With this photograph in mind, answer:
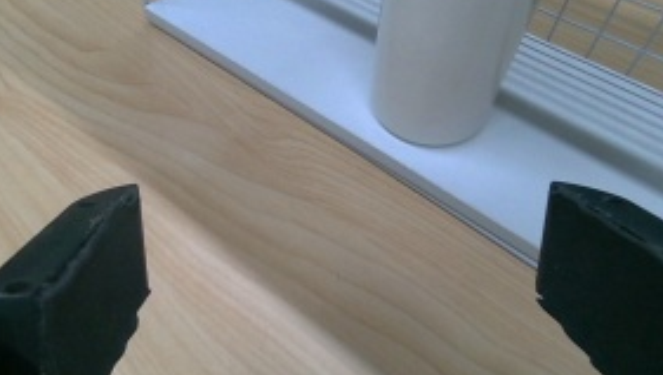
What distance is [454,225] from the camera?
0.889 feet

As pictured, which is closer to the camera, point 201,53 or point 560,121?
point 560,121

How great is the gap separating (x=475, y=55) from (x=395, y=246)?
3.88 inches

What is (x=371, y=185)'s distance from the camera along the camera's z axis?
0.931 ft

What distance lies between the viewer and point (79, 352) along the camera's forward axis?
2.73 inches

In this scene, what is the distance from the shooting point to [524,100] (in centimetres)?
30.8

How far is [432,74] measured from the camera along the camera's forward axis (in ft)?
0.780

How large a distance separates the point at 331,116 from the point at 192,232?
0.100 metres

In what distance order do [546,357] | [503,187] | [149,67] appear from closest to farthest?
[546,357] < [503,187] < [149,67]

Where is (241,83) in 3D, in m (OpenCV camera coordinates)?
(-0.058, -0.067, 0.327)

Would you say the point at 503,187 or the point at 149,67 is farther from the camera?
the point at 149,67

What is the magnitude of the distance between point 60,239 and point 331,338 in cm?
17.1

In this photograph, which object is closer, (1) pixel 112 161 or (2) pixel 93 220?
(2) pixel 93 220

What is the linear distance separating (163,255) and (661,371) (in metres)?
0.216

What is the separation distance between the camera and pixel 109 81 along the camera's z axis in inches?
12.70

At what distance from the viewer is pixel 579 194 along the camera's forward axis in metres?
0.092

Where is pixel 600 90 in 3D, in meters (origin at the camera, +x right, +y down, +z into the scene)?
(0.161, -0.059, 0.318)

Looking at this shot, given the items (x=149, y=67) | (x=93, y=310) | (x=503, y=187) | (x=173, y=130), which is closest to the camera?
(x=93, y=310)

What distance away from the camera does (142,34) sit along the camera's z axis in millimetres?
354

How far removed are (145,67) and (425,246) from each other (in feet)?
0.708

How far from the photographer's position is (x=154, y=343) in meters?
0.222

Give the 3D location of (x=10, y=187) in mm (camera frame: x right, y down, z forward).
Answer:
(-175, 0, 267)

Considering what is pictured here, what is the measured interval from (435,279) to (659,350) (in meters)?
0.177
